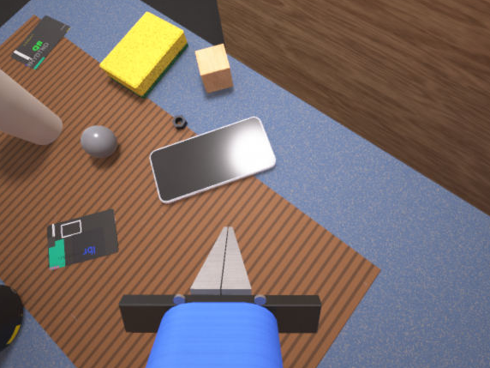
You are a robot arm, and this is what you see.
Distance the end effector must still advance to draw level with the cup, in cm? Digits only.
=> 13.7
Which one are the fingertips closer to: the phone or the nut?
=> phone
I need to line up with the card at pixel x=40, y=42. How far sideways, in cm? Digits only. Count right as positive.
=> -30.0
Camera frame question: should the TCP go up or down to point at the sponge at pixel x=145, y=54?
=> up
With 20 centimetres more along my pointing direction, would I still be short of the ball?
=> No
How far must I push the gripper forward so the fingertips line up with the card at pixel x=40, y=42, in cm? Digits only.
=> 29.7
From the tips of the fingers, how far is it to the card at pixel x=81, y=239, in cm? Digits only.
=> 23.1
